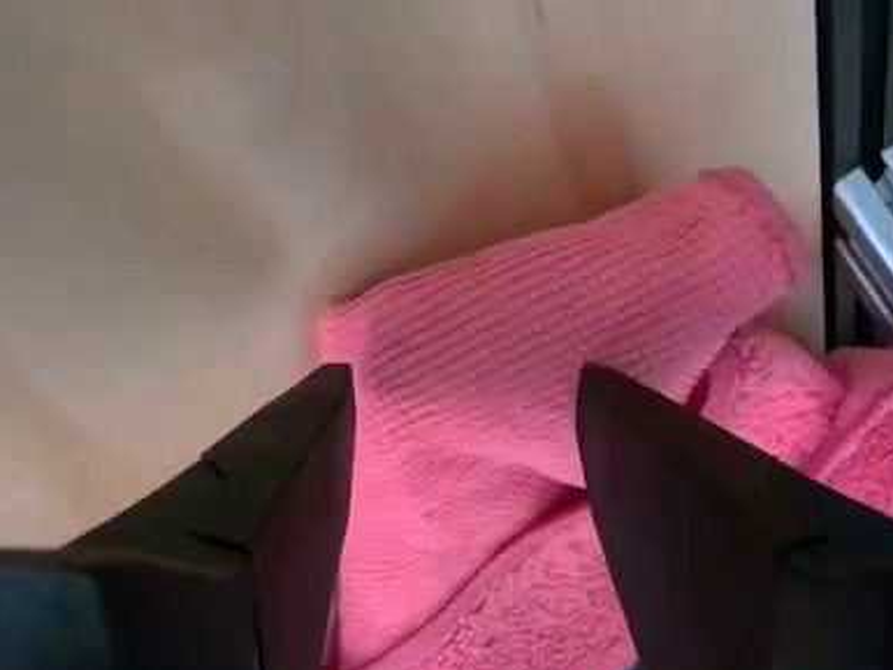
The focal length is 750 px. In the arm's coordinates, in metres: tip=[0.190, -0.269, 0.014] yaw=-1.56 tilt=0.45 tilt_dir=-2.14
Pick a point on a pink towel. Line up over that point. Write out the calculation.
Pink towel: at (472, 395)
Going straight down, the gripper lands at: (455, 374)
Gap right in the image ≈ 0.003 m
Gap up in the image ≈ -0.004 m
Image right, in the arm's axes = (cos(yaw), sin(yaw)) = (cos(-1.56), sin(-1.56)) = (0.011, -1.000)
Image up, in the arm's axes = (-sin(yaw), cos(yaw)) = (1.000, 0.011)
Move = gap right × image right + gap up × image up = 0.003 × (0.011, -1.000) + (-0.004) × (1.000, 0.011) = (-0.004, -0.003) m
New position = tip + move = (0.190, -0.269) + (-0.004, -0.003) = (0.186, -0.272) m
Distance to move = √((-0.004)² + (-0.003)²) = 0.005 m
Lined up before moving (within 0.02 m)? 0.005 < 0.02, so yes
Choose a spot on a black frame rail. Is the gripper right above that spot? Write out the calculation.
Black frame rail: at (854, 82)
Going straight down, the gripper lands at: (455, 374)
Gap right in the image ≈ 0.091 m
Gap up in the image ≈ 0.028 m
Image right, in the arm's axes = (cos(yaw), sin(yaw)) = (cos(-1.56), sin(-1.56)) = (0.011, -1.000)
Image up, in the arm's axes = (-sin(yaw), cos(yaw)) = (1.000, 0.011)
Move = gap right × image right + gap up × image up = 0.091 × (0.011, -1.000) + 0.028 × (1.000, 0.011) = (0.029, -0.091) m
New position = tip + move = (0.190, -0.269) + (0.029, -0.091) = (0.219, -0.360) m
Distance to move = √(0.029² + (-0.091)²) = 0.096 m
Lined up (within 0.02 m)? 0.096 ≥ 0.02, so no
